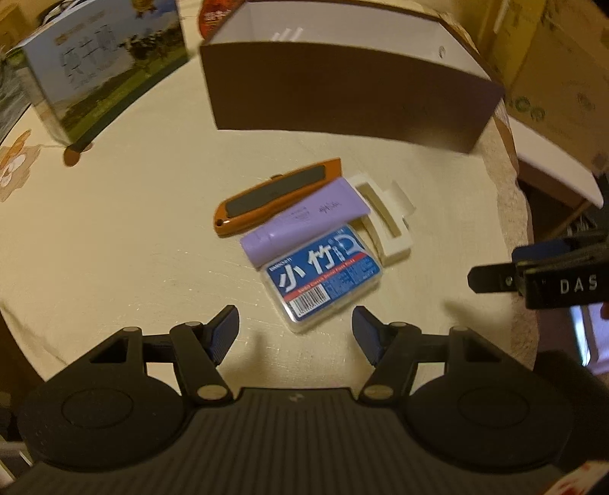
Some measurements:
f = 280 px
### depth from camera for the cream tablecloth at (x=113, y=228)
26.0 centimeters

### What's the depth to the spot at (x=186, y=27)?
53.3 centimeters

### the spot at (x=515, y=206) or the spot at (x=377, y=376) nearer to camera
the spot at (x=377, y=376)

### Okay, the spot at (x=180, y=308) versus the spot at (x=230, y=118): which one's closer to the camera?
the spot at (x=180, y=308)

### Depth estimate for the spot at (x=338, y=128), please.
31.5 centimeters

